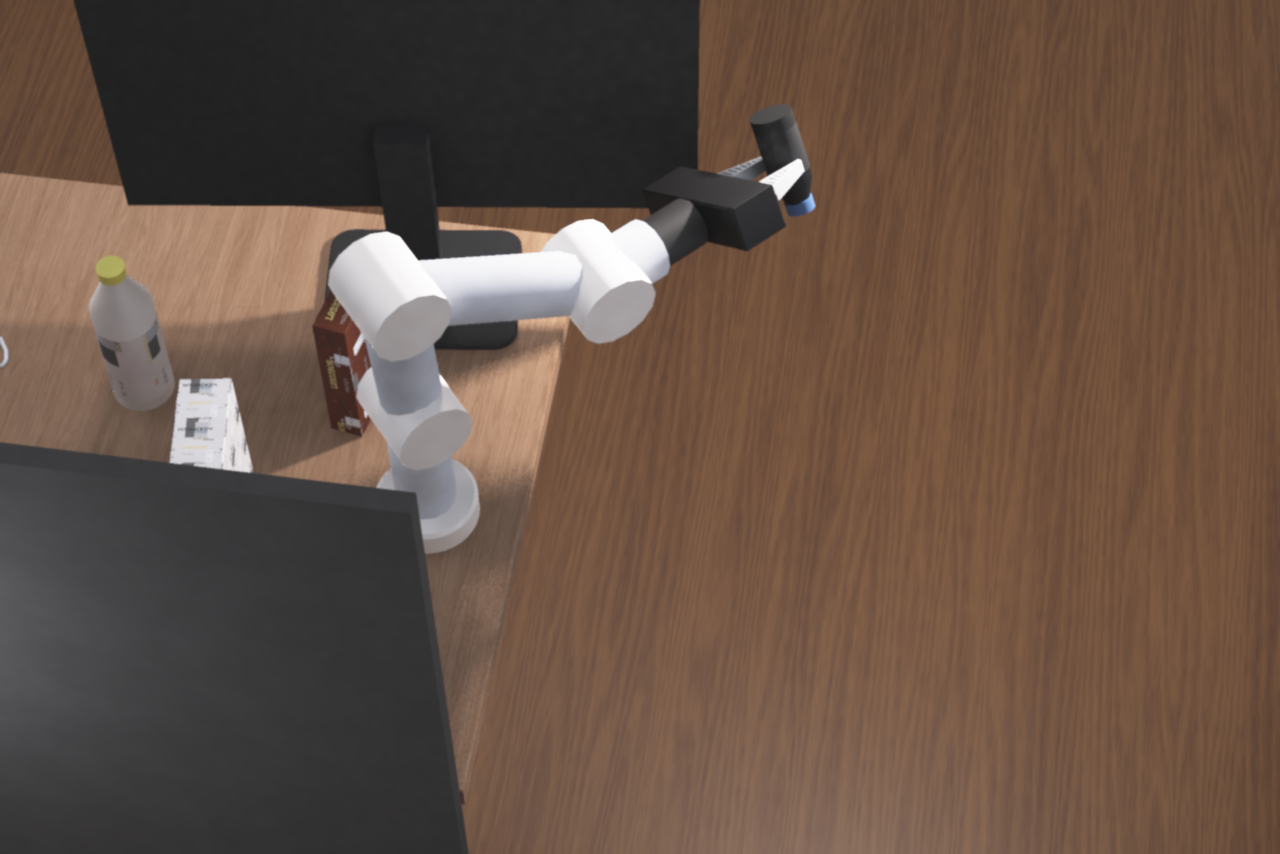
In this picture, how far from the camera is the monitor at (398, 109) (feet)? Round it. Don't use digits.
Nine feet.

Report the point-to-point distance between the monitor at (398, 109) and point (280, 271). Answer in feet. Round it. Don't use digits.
One foot.

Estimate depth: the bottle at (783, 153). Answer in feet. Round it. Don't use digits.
Eight feet.

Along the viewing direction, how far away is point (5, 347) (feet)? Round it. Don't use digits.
Nine feet.

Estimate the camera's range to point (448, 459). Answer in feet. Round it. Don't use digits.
Eight feet.

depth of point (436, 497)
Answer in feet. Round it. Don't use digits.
Nine feet.

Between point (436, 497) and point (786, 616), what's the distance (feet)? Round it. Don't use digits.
Four feet.

